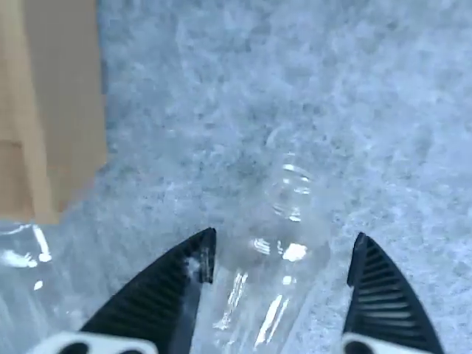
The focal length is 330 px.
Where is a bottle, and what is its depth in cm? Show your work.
Pixel: (277, 251)
Edges: (227, 241), (313, 285)
Apparent size = √((313 - 227)² + (285 - 241)²) = 97 px
Physical size ≈ 4.7 cm
Distance from the camera = focal length · physical size / apparent size = 330 · 4.7 / 97 = 16.0 cm
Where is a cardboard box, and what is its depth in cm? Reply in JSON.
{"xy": [53, 147], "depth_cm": 8.8}
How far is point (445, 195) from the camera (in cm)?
12.9
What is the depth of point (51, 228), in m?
0.151
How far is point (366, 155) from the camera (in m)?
0.123
